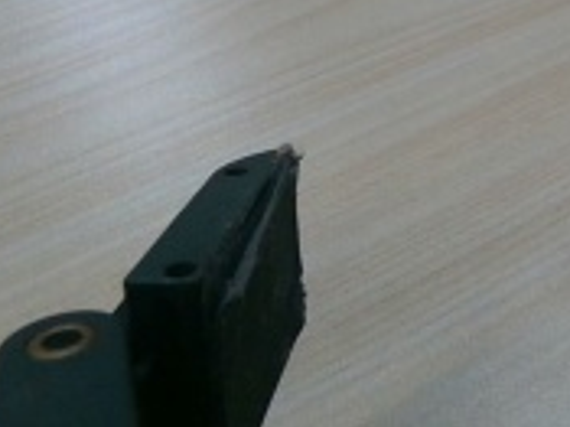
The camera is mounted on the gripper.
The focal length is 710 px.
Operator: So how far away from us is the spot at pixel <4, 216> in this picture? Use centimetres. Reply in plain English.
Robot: The camera is separated from the spot at pixel <4, 216> by 16.4 centimetres.
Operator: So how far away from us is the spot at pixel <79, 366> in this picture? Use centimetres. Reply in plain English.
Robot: The camera is separated from the spot at pixel <79, 366> by 6.7 centimetres.
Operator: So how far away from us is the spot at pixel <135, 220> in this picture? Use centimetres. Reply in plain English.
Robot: The camera is separated from the spot at pixel <135, 220> by 15.6 centimetres.
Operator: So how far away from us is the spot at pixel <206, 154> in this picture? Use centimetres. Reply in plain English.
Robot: The camera is separated from the spot at pixel <206, 154> by 16.7 centimetres.
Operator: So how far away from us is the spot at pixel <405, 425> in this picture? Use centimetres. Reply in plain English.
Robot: The camera is separated from the spot at pixel <405, 425> by 11.5 centimetres.
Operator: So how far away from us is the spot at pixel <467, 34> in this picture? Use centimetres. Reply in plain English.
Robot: The camera is separated from the spot at pixel <467, 34> by 18.2 centimetres.
